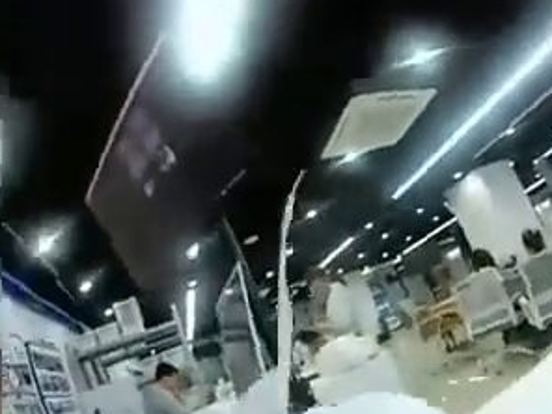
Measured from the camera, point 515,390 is 0.5 m away.
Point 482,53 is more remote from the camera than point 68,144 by 0.6 m.
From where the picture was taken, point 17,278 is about 3.3 m away.
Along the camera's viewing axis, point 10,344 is 2.5 m out.
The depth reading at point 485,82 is 3.6 m.
